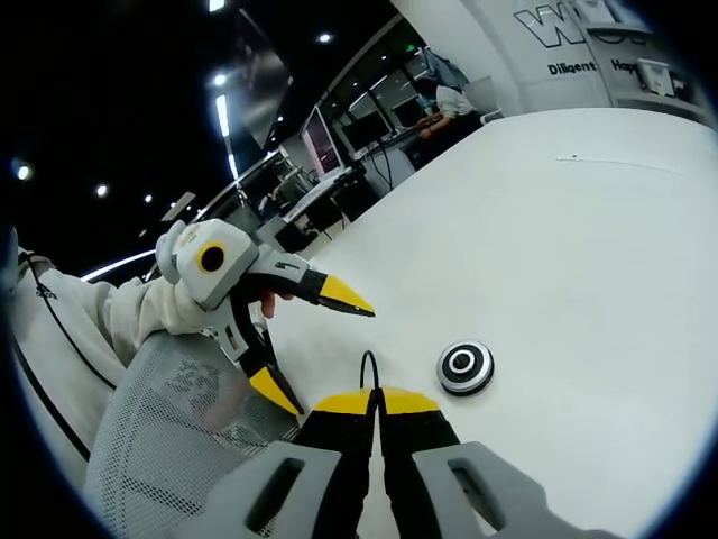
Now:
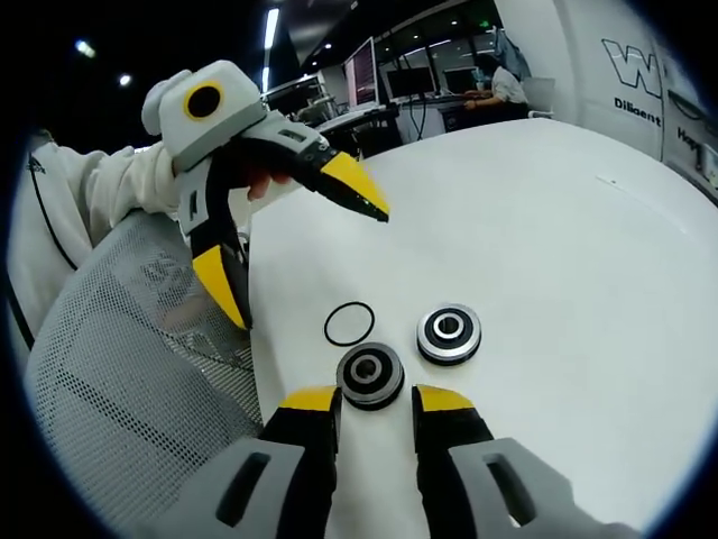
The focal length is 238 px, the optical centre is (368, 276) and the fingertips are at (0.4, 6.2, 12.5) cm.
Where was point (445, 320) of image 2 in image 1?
[458, 357]
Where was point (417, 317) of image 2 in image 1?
[434, 360]
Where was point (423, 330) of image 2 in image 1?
[441, 370]
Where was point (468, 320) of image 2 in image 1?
[477, 352]
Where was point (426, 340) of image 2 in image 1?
[446, 378]
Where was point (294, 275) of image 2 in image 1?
[316, 352]
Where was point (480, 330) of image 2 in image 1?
[491, 357]
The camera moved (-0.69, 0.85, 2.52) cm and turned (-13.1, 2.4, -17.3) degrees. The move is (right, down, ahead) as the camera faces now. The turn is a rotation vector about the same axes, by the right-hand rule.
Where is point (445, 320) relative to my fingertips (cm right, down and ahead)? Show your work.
In image 1: (458, 357)
Lens distortion: small
With the camera's turn undone = (458, 357) rotated by (13.1, -2.4, 17.3) degrees = (424, 319)
Disparity in x = 424 - 445 = -21 px
Pixels from centre = 424 - 368 = 56 px
Depth = (focal length · move right - pixels from centre · move ahead) / disparity = (238 · (-0.69) - 56 · 2.52) / (-21) = (-164.22 - 141.12) / (-21) = -305.34 / (-21) = 14.5 cm
Right of the camera ≈ 4.9 cm
Down from the camera ≈ 2.8 cm
From the fingertips = (right, down, depth) - fingertips = (4.9, 2.8, 14.5) - (0.4, 6.2, 12.5) = (4.5, -3.4, 2.0) cm
If I closed now, would that point be between the fingertips? no
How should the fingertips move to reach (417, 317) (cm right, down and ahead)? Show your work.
In image 1: (434, 360)
Lens distortion: small
With the camera's turn undone = (434, 360) rotated by (13.1, -2.4, 17.3) degrees = (402, 316)
Disparity in x = 402 - 417 = -15 px
Pixels from centre = 402 - 368 = 34 px
Depth = (focal length · move right - pixels from centre · move ahead) / disparity = (238 · (-0.69) - 34 · 2.52) / (-15) = (-164.22 - 85.68) / (-15) = -249.9 / (-15) = 16.7 cm
Right of the camera = (x - centre x) · depth / focal length = (417 - 368) · 16.7 / 238 = 3.4 cm
Down from the camera = (y - centre y) · depth / focal length = (317 - 276) · 16.7 / 238 = 2.9 cm
From the fingertips = (right, down, depth) - fingertips = (3.4, 2.9, 16.7) - (0.4, 6.2, 12.5) = (3.0, -3.3, 4.2) cm
If I closed now, would that point be between the fingertips? no
